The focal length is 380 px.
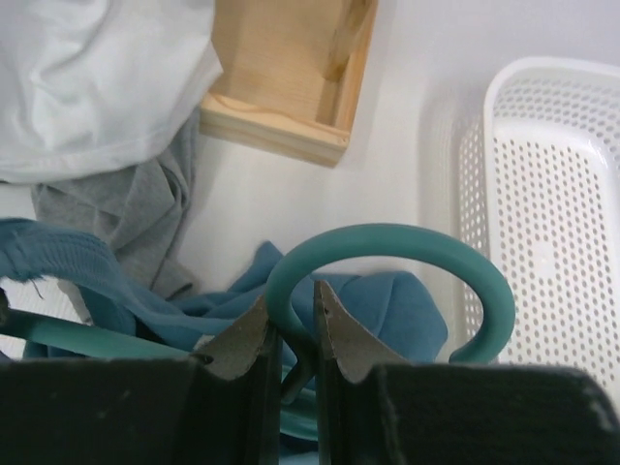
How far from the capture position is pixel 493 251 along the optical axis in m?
0.302

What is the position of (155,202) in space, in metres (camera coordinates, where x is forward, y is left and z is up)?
(0.303, 0.124, 0.026)

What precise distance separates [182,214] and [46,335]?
226 mm

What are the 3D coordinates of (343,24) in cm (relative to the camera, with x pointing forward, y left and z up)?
(32.8, -2.9, 18.4)

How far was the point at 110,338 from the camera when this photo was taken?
5.25 inches

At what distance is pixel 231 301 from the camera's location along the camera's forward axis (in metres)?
0.303

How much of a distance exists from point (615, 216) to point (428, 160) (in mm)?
230

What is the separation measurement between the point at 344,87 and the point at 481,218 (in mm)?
171

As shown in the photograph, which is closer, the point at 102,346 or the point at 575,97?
the point at 102,346

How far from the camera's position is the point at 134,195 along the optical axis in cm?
28.6

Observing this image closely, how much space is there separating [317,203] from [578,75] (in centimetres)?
28.4

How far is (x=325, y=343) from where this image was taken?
0.286 feet

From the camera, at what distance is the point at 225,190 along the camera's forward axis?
0.362 meters

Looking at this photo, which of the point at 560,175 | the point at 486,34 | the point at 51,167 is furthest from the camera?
the point at 486,34

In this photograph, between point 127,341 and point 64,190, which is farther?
point 64,190

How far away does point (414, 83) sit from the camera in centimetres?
42.5

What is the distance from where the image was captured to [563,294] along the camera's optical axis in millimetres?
400

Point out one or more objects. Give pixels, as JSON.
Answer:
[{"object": "hanger", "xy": [389, 242]}]
